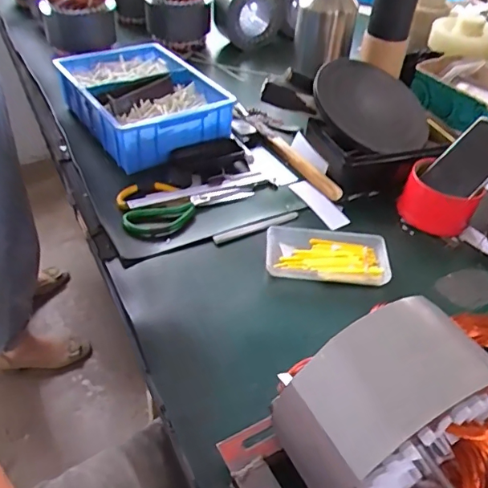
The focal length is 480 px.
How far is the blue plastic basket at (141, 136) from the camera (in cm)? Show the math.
Endpoints: (91, 134), (228, 91)
Actual size ≈ 23.5 cm
Apparent size = √((228 − 91)² + (134 − 91)²) = 144 px
Distance = focal length × actual size / apparent size = 480 × 23.5 / 144 = 78.3 cm
